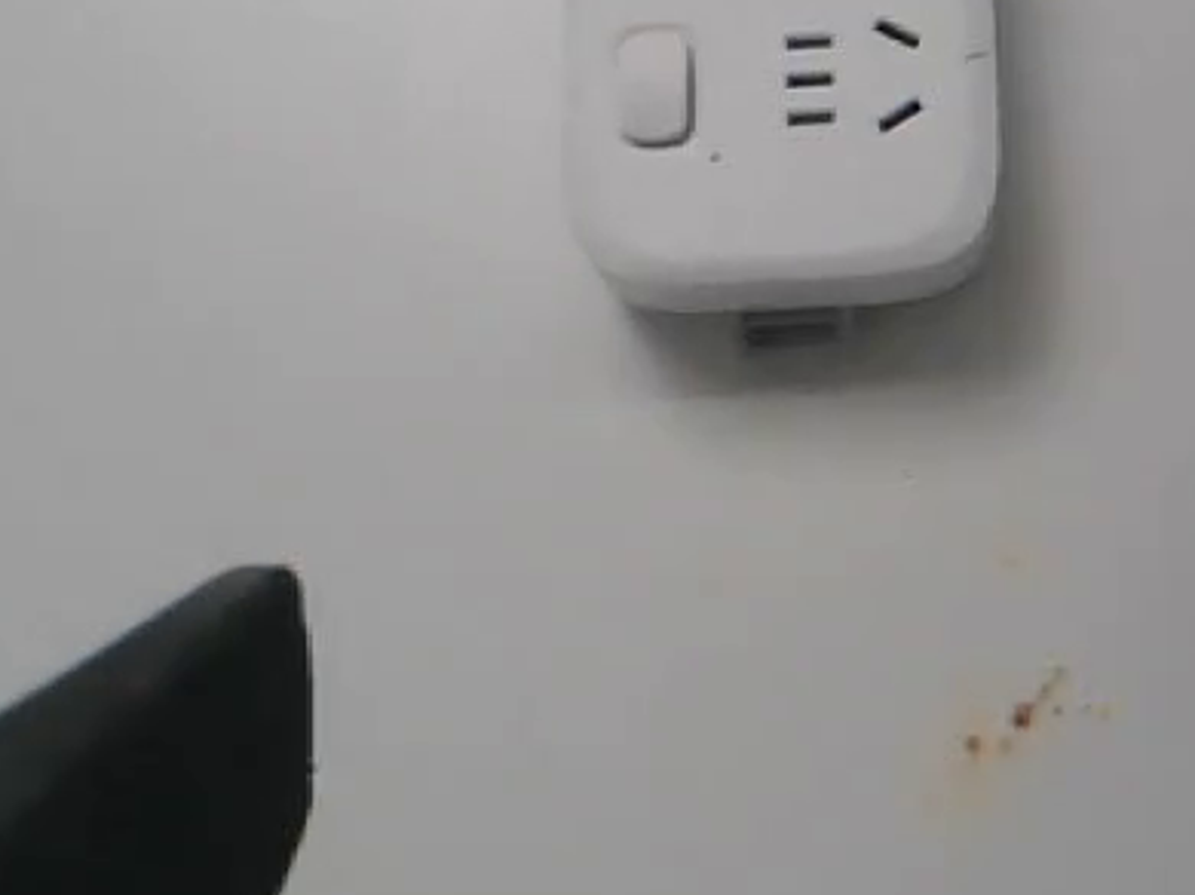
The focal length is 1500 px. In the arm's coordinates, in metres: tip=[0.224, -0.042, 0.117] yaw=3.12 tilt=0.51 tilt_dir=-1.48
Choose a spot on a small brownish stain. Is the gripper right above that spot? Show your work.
Small brownish stain: pixel (1018, 721)
Where the gripper would land: (850, 644)
Gap right in the image ≈ 0.028 m
Gap up in the image ≈ -0.012 m
Image right, in the arm's axes = (cos(yaw), sin(yaw)) = (cos(3.12), sin(3.12)) = (-1.000, 0.022)
Image up, in the arm's axes = (-sin(yaw), cos(yaw)) = (-0.022, -1.000)
Move = gap right × image right + gap up × image up = 0.028 × (-1.000, 0.022) + (-0.012) × (-0.022, -1.000) = (-0.028, 0.013) m
New position = tip + move = (0.224, -0.042) + (-0.028, 0.013) = (0.196, -0.029) m
Distance to move = √((-0.028)² + 0.013²) = 0.031 m
Lined up (within 0.02 m)? 0.031 ≥ 0.02, so no
